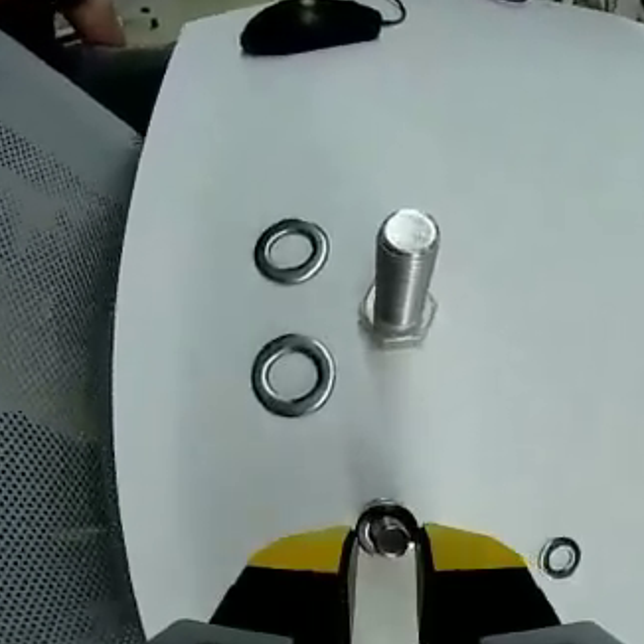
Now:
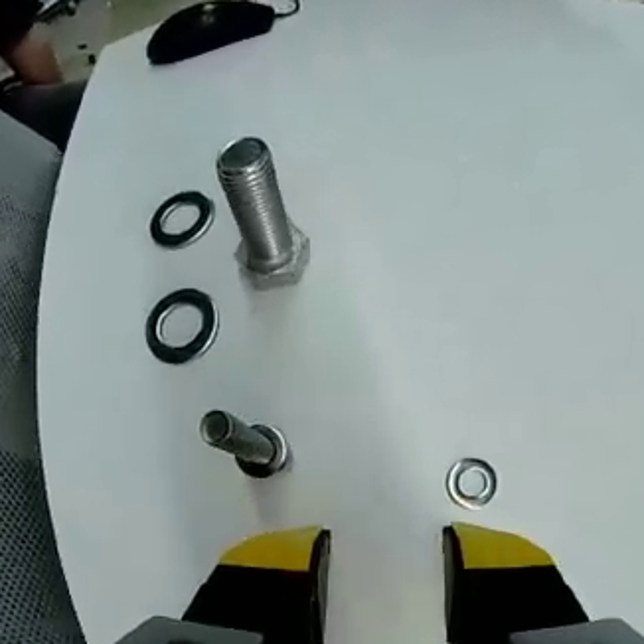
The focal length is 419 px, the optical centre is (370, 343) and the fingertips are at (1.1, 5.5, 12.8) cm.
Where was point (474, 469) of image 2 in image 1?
[563, 547]
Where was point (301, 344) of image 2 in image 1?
[417, 409]
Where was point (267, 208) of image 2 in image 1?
[418, 285]
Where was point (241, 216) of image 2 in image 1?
[388, 288]
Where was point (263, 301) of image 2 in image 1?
[383, 362]
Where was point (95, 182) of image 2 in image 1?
[185, 184]
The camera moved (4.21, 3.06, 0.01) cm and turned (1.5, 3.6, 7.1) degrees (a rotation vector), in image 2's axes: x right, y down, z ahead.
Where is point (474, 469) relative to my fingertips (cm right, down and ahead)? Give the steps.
Same point in image 1: (563, 547)
Lens distortion: too large to triangulate
Depth ~ 15.2 cm
Right of the camera ~ 4.0 cm
Down from the camera ~ 4.8 cm
Offset = (right, down, depth) - fingertips = (4.0, 4.8, 15.2) - (1.1, 5.5, 12.8) = (2.9, -0.7, 2.4) cm
Between the fingers? no
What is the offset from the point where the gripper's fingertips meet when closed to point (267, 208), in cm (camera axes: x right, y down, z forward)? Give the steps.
Same point in image 1: (418, 285)
Lens distortion: small
Without the rotation = (418, 285) rotated by (-1.5, -3.6, -7.1) degrees = (385, 293)
Disparity in x = 385 - 267 = 118 px
Pixels from centre = 385 - 370 = 15 px
Depth = (focal length * move right - pixels from centre * move ahead) / disparity = (419 * 4.21 - 15 * 0.01) / 118 = (1763.99 - 0.15) / 118 = 1763.84 / 118 = 14.9 cm
Right of the camera ~ -3.9 cm
Down from the camera ~ -5.1 cm
Offset = (right, down, depth) - fingertips = (-3.9, -5.1, 14.9) - (1.1, 5.5, 12.8) = (-5.0, -10.6, 2.1) cm
Between the fingers? no
